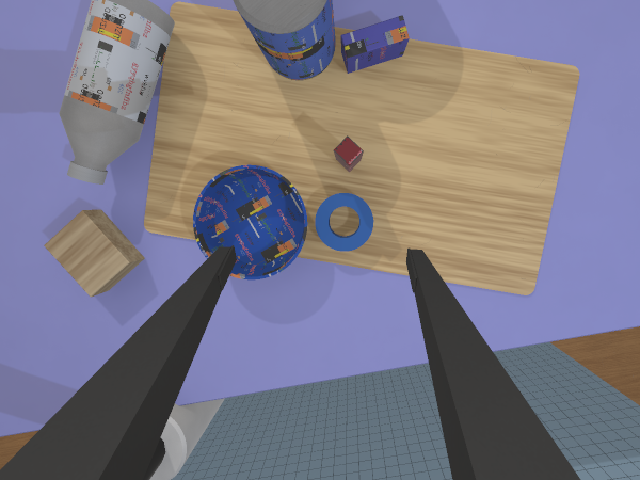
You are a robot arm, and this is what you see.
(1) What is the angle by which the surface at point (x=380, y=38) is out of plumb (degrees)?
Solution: 90
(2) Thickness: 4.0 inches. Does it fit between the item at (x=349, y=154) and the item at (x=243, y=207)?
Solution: nope
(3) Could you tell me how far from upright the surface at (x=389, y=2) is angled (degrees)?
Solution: 90
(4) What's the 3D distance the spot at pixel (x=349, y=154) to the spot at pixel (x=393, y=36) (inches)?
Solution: 4.7
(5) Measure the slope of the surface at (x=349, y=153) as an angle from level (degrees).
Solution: 0
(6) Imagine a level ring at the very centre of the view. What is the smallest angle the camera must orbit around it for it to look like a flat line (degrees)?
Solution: 82
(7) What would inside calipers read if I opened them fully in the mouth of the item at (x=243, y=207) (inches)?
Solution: 4.1
